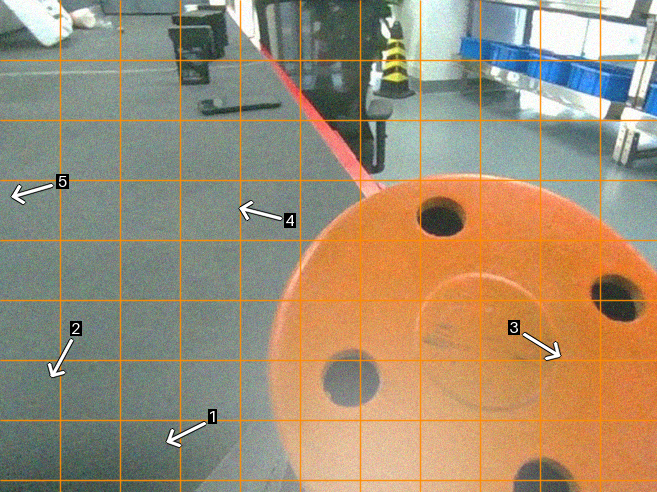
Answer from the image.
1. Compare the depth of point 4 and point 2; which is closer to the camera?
point 2
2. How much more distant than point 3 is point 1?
0.305 m
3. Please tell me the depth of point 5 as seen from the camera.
0.745 m
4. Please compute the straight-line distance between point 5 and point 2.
0.425 m
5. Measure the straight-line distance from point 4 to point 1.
0.368 m
